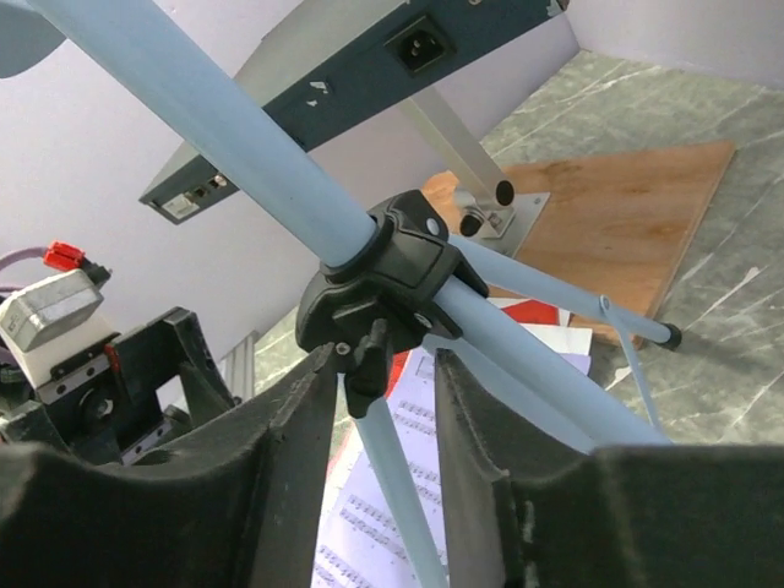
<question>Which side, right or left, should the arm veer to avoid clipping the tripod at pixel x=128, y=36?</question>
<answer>right</answer>
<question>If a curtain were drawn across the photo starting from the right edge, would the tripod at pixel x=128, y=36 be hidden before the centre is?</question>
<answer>no</answer>
